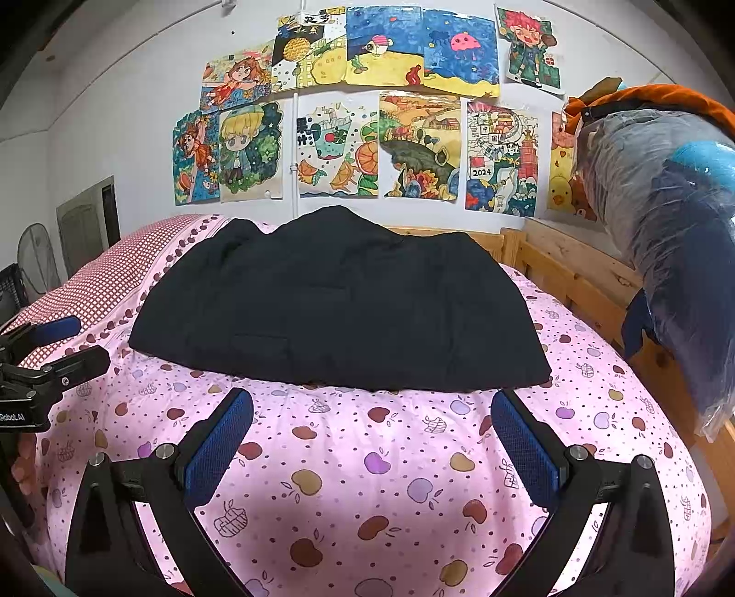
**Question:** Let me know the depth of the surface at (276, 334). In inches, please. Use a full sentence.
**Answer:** Along the camera's viewing axis, the surface at (276, 334) is 11.1 inches out.

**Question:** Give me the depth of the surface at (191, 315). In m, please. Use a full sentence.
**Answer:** The surface at (191, 315) appears at a camera distance of 0.299 metres.

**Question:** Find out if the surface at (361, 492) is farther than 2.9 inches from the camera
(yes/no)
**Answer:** yes

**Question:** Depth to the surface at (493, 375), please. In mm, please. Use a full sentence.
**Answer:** The depth of the surface at (493, 375) is 265 millimetres.

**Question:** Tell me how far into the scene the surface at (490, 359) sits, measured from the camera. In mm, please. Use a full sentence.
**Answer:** The surface at (490, 359) lies at roughly 271 millimetres from the camera.

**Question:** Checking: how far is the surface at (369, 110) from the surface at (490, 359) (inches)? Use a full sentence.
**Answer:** The distance from the surface at (369, 110) to the surface at (490, 359) is 32.1 inches.

